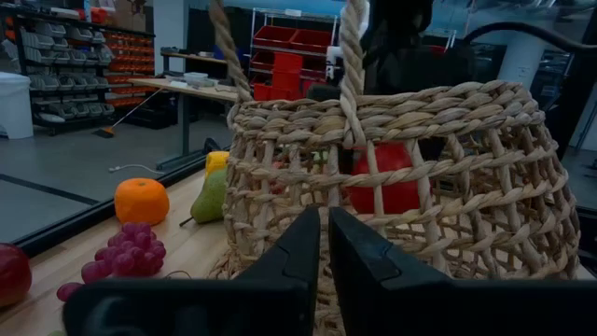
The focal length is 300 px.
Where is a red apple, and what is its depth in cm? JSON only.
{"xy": [15, 271], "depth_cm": 28.1}
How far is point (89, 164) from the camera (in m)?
2.53
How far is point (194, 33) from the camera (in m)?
3.90
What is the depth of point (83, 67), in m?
3.44
